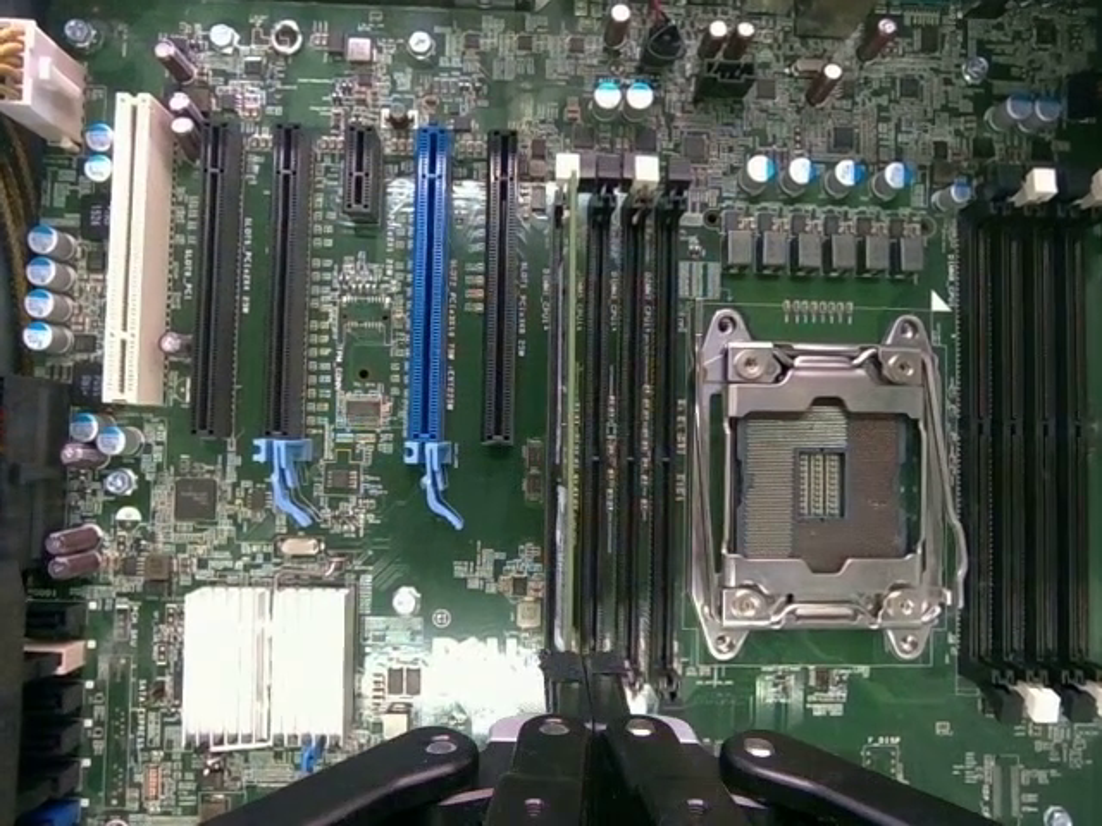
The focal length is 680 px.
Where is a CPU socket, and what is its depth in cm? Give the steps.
Pixel: (820, 480)
Edges: (828, 345), (828, 628)
Span in the image = 628 − 345 = 283 px
Physical span ≈ 8.4 cm
Depth = focal length × physical span / span in the image = 680 × 8.4 / 283 = 20.2 cm
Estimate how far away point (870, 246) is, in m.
0.202
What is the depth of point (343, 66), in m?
0.204
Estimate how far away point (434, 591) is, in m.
0.198
